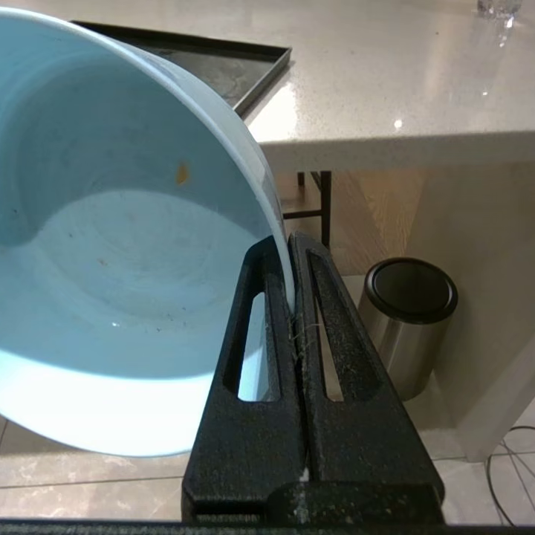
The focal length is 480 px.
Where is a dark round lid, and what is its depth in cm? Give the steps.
Pixel: (409, 287)
Edge pixels: (366, 278), (456, 304)
Size in pixels = sqrt((456 - 366)**2 + (304 - 278)**2) = 94 px
Actual size ~ 20.0 cm
Distance = focal length * actual size / size in pixels = 480 * 20.0 / 94 = 102.1 cm
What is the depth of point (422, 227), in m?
1.275
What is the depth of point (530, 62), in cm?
63.7
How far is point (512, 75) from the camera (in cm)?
60.8
